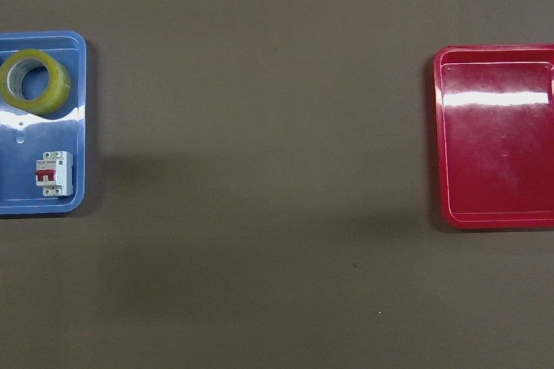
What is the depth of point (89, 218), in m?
0.842
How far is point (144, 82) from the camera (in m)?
0.876
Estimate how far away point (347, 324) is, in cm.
82.0
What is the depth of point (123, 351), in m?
0.815
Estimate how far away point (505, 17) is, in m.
0.883
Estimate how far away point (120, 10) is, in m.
0.886
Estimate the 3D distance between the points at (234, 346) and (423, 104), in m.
0.561
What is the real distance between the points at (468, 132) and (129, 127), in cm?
63.1
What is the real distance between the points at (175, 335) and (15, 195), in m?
0.388
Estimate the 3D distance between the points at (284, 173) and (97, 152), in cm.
34.9
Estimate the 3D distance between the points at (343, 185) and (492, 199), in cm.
27.3
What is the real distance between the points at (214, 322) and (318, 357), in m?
0.194
